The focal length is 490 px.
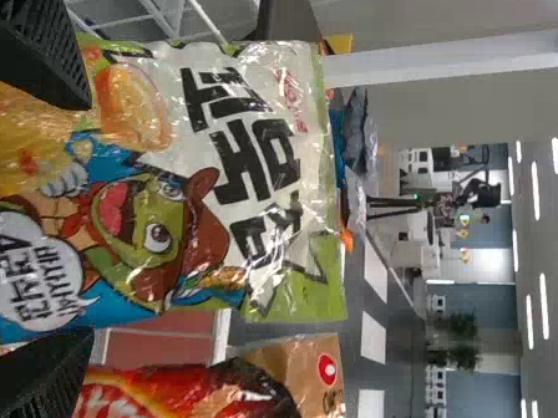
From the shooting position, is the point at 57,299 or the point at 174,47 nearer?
the point at 57,299

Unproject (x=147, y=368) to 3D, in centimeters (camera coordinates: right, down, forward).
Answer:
(-6.0, 7.3, 22.3)

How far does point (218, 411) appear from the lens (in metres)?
0.207

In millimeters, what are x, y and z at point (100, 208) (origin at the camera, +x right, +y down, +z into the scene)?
(-75, 0, 207)

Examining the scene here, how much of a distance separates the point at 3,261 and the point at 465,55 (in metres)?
0.254

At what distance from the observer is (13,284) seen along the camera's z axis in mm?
193

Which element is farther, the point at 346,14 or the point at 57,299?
the point at 346,14

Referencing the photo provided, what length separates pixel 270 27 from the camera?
1257mm

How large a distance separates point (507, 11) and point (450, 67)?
162.3cm

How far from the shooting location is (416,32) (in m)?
1.808

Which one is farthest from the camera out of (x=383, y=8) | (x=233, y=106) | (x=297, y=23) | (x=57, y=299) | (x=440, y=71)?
(x=383, y=8)

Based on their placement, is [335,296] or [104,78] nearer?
[104,78]

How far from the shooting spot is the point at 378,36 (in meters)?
1.853

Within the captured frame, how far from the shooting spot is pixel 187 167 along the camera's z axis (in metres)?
0.223

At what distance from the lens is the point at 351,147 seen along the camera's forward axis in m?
1.465

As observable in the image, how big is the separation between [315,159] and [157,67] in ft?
0.304

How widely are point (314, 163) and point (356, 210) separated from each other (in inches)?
49.03

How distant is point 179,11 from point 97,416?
214.9 centimetres

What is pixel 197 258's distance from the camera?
0.739 feet

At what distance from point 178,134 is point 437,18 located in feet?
5.736

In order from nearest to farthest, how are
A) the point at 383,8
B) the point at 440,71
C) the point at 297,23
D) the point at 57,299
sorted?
1. the point at 57,299
2. the point at 440,71
3. the point at 297,23
4. the point at 383,8

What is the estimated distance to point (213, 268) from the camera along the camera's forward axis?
0.751ft

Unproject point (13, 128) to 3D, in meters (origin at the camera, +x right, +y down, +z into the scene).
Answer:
(-0.105, -0.032, 0.193)
